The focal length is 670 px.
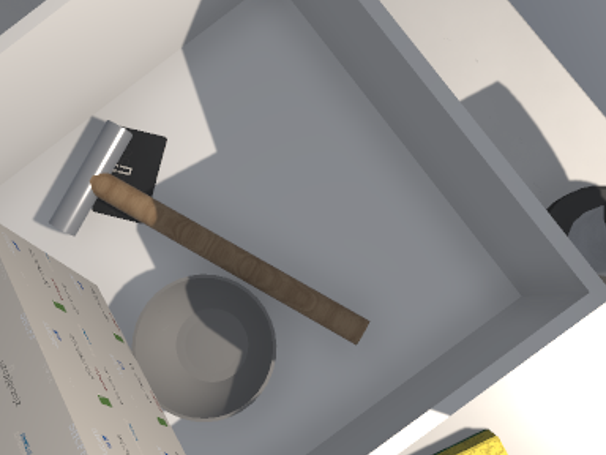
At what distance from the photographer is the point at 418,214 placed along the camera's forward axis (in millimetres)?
619

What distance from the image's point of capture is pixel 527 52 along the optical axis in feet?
2.079

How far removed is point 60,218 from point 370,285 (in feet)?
0.951

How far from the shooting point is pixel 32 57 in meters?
0.511

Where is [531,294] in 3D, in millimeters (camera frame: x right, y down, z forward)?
(194, 58, 573)

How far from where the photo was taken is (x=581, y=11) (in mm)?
673

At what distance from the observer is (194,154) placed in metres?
0.638

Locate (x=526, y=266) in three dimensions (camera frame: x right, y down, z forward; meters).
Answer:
(0.175, 0.031, 0.530)

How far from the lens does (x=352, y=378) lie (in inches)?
23.81

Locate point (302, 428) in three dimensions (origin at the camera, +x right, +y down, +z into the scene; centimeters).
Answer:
(-0.1, 18.4, 60.2)

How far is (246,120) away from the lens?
639mm

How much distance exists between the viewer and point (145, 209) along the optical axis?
1.994ft

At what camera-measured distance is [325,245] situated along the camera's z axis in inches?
24.43
